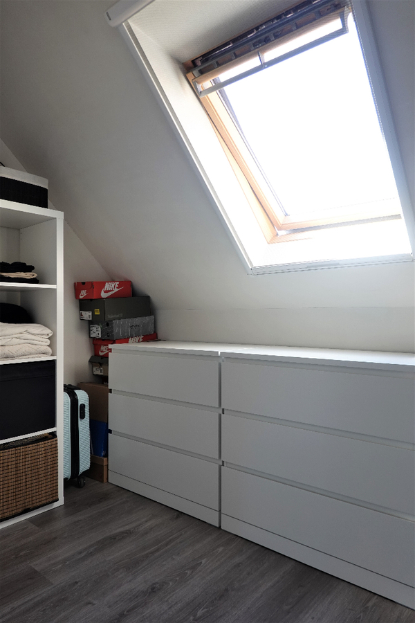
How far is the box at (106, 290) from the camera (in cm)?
263.7
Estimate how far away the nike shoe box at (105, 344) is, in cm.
261.6
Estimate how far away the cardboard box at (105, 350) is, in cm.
261.6
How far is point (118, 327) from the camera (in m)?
2.590
